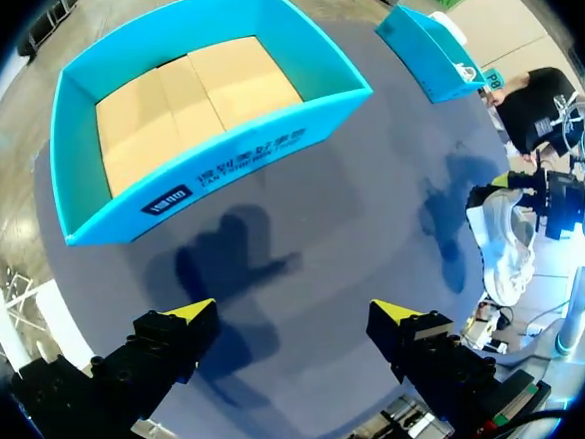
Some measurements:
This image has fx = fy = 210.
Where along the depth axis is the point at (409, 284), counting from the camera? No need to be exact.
Along the camera's viewing axis, the point at (409, 284) is 37 cm out.

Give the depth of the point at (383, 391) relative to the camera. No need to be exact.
Looking through the camera, the point at (383, 391) is about 34 cm away.

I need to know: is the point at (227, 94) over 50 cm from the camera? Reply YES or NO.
NO

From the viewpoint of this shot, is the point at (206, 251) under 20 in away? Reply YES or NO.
YES

